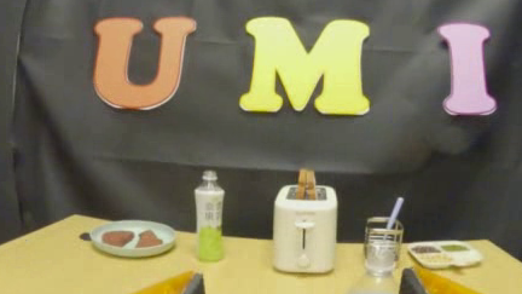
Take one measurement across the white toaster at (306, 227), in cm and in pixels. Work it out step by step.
True size ≈ 12.0 cm
Edges: (273, 227), (335, 227)
Size in the image = 335 − 273 = 62 px
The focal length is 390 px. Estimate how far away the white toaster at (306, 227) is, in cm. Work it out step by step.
Distance from the camera = focal length × true size / size in the image = 390 × 12.0 / 62 = 75.5 cm
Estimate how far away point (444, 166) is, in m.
1.032
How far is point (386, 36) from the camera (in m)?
1.078
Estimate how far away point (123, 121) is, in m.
1.015
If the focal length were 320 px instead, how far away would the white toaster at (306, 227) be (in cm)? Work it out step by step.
Distance from the camera = focal length × true size / size in the image = 320 × 12.0 / 62 = 61.9 cm
